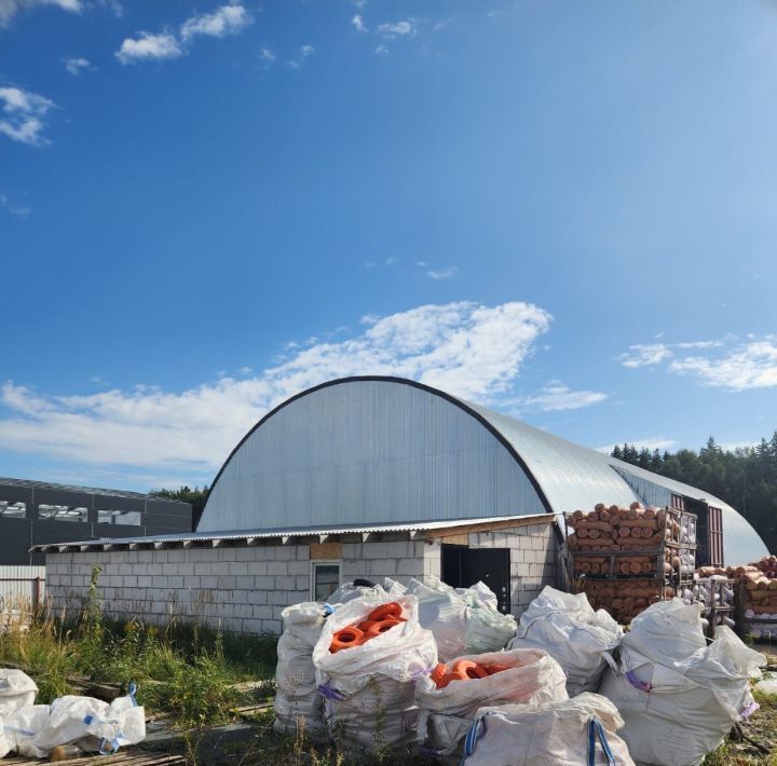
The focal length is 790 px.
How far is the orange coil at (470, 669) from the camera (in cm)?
616.4
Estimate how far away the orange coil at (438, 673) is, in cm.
623.8
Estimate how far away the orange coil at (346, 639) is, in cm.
674.2
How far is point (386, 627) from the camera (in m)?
6.895
